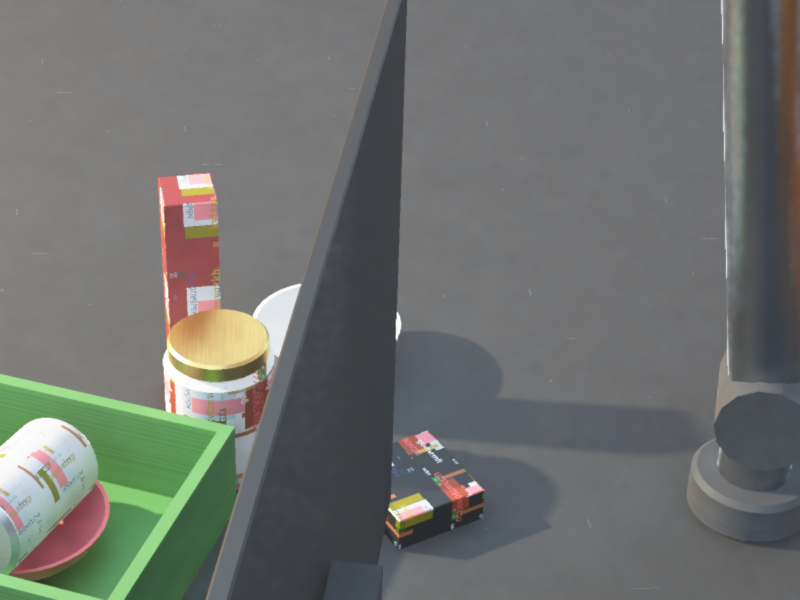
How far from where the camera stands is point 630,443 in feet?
4.646

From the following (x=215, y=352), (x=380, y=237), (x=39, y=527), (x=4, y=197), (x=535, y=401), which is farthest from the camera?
(x=4, y=197)

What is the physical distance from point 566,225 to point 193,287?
44.3cm

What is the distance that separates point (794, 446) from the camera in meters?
1.275

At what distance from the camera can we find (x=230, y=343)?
1.310 metres

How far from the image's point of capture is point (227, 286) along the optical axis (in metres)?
1.580

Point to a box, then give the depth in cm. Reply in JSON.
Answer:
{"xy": [428, 492], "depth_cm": 131.8}

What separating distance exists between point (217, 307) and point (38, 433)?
0.592ft

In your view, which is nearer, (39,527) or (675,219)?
(39,527)

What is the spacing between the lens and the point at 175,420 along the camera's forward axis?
4.275ft

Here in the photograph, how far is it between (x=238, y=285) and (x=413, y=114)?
35.1cm

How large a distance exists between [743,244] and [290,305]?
0.432m

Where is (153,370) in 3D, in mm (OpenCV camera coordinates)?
(-199, 57, 1477)

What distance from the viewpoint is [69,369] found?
58.05 inches

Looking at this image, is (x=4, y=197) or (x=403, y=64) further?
(x=4, y=197)

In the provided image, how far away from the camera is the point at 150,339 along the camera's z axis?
1512mm

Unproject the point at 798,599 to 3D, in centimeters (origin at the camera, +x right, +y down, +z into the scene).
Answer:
(27.9, 20.9, 127.7)

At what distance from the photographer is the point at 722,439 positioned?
1.285 m
